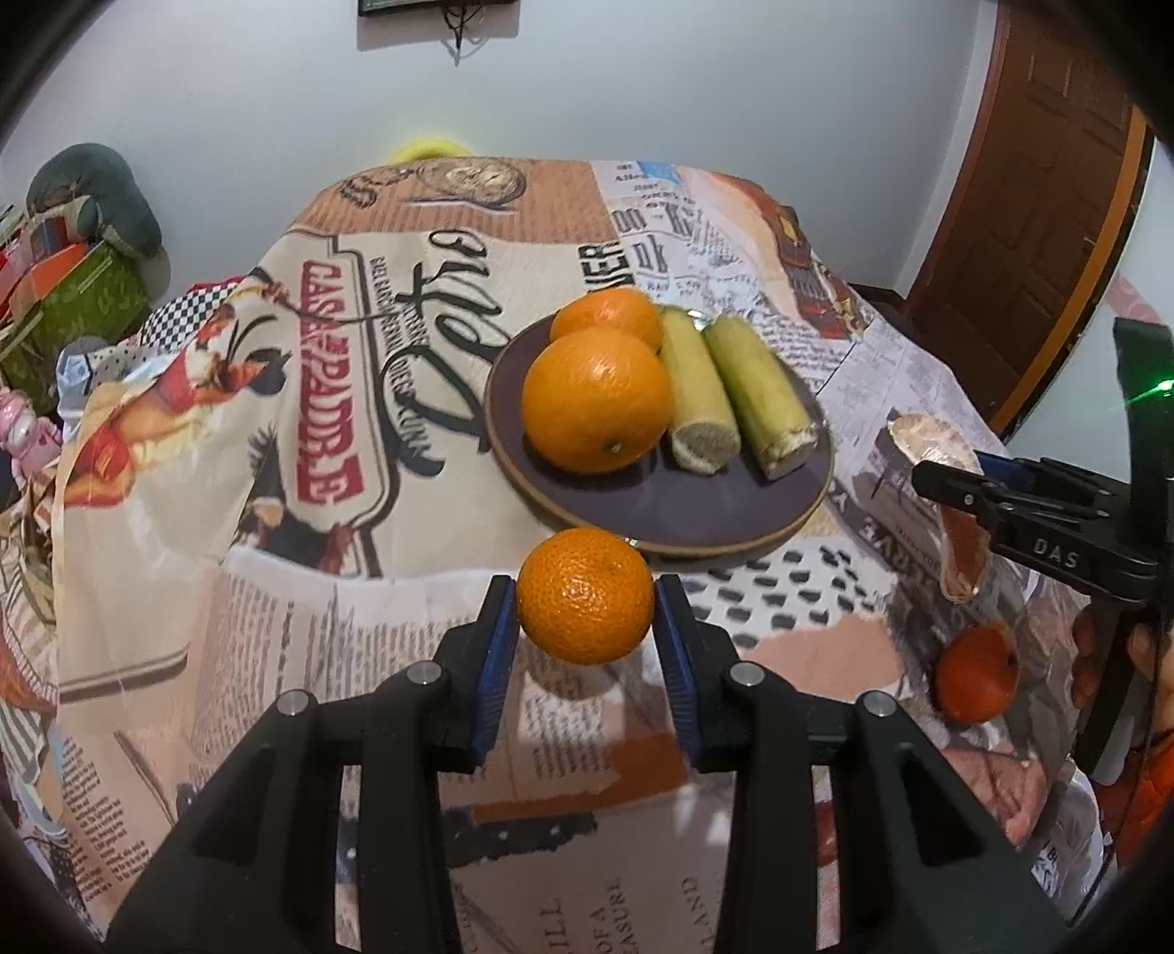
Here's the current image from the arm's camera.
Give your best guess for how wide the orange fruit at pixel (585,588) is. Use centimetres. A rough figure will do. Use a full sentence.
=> The real width of the orange fruit at pixel (585,588) is roughly 4 centimetres.
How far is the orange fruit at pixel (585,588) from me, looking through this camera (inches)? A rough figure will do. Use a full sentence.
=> The camera sees the orange fruit at pixel (585,588) at a depth of 4 inches.
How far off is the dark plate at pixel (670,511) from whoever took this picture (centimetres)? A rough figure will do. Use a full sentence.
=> From where the picture was taken, the dark plate at pixel (670,511) is about 21 centimetres away.
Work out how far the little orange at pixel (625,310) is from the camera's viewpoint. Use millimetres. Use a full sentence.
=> The depth of the little orange at pixel (625,310) is 225 millimetres.
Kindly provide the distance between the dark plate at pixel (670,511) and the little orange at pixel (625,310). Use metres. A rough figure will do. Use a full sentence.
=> Measured in 3D, the distance from the dark plate at pixel (670,511) to the little orange at pixel (625,310) is 0.11 metres.
